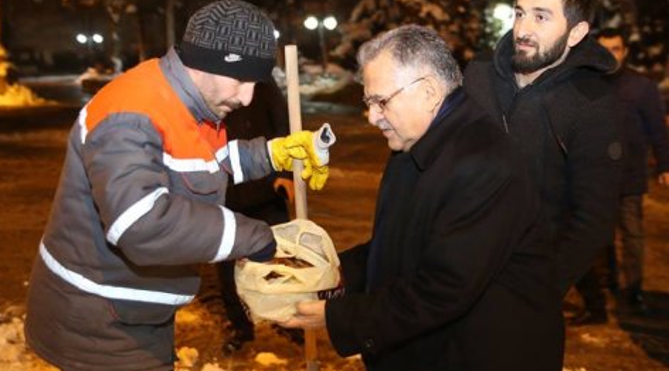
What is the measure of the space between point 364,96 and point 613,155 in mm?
1299

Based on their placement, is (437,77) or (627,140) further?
(627,140)

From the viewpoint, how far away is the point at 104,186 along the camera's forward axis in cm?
229

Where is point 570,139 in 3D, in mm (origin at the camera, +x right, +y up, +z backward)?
(972, 190, -3278)

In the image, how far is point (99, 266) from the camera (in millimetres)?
2552

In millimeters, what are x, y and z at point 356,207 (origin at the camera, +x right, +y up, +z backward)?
(276, -277, -9947)

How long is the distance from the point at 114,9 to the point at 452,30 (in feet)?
60.9

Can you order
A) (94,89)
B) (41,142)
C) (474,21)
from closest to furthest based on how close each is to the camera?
(41,142), (474,21), (94,89)

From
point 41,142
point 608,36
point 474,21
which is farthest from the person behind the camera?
point 474,21

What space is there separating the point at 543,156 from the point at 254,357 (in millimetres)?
2745

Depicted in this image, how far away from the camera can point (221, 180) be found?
274cm

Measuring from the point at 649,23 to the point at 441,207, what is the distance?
3300 centimetres

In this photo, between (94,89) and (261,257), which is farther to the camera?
(94,89)

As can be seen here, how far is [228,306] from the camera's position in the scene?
18.0 feet

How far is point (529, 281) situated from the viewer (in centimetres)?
249

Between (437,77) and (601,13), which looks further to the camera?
(601,13)

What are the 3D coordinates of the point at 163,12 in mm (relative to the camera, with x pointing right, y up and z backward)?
(-8417, 8553, -38995)

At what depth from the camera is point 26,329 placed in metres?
2.85

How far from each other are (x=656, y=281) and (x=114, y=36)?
144 ft

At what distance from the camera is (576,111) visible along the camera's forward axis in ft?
10.8

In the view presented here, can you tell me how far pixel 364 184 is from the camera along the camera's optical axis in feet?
38.0

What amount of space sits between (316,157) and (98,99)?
1.09 metres

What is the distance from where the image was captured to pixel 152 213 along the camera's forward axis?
2.26 m
